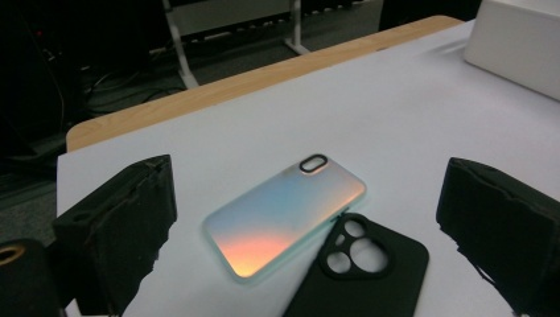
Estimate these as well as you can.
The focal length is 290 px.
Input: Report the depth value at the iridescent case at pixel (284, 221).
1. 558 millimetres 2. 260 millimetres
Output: 2. 260 millimetres
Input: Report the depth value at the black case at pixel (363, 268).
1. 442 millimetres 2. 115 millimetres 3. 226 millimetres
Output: 3. 226 millimetres
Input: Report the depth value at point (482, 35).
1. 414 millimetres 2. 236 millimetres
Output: 1. 414 millimetres
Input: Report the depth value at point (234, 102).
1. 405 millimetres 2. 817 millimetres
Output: 1. 405 millimetres
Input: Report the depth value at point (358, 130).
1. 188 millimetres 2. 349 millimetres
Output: 2. 349 millimetres
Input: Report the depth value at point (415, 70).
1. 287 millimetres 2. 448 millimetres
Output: 2. 448 millimetres
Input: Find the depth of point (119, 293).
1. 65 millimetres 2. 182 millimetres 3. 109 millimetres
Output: 1. 65 millimetres
